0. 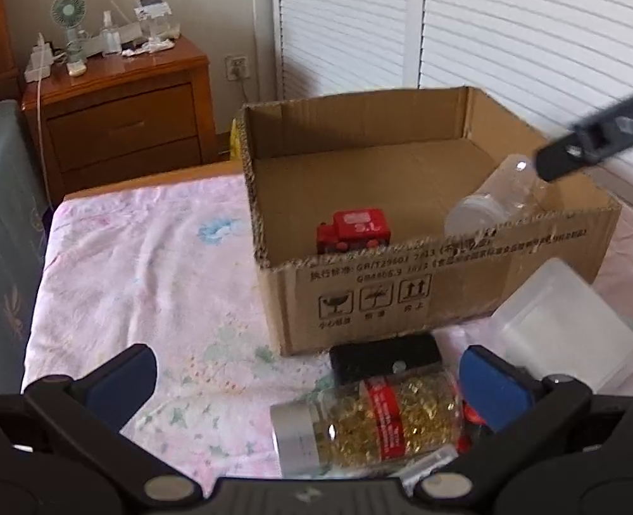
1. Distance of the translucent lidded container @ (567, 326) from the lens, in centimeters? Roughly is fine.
about 24 centimeters
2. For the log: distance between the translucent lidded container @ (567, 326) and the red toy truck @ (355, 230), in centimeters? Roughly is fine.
about 15 centimeters
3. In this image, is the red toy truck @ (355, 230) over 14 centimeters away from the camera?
yes
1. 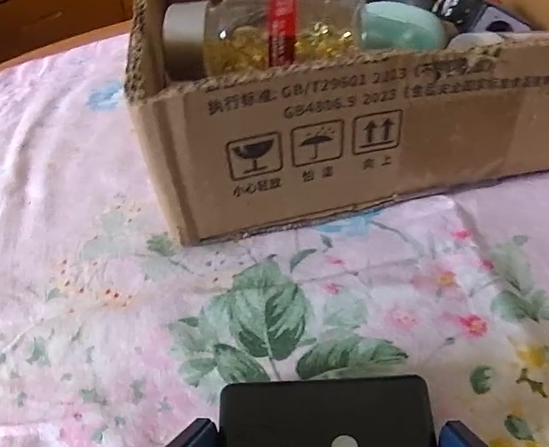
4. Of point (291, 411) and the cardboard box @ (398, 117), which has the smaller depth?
point (291, 411)
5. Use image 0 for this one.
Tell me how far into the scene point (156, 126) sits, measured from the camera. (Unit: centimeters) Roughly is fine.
about 111 centimeters
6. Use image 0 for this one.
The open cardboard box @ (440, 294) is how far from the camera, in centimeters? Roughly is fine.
about 29 centimeters
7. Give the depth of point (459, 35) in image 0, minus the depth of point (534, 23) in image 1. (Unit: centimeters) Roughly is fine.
41 centimeters
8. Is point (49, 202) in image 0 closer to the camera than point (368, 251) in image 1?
no
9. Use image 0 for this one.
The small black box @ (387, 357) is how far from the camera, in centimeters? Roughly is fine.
about 28 centimeters
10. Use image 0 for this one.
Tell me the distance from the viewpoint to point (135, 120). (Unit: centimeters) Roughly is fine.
about 108 centimeters
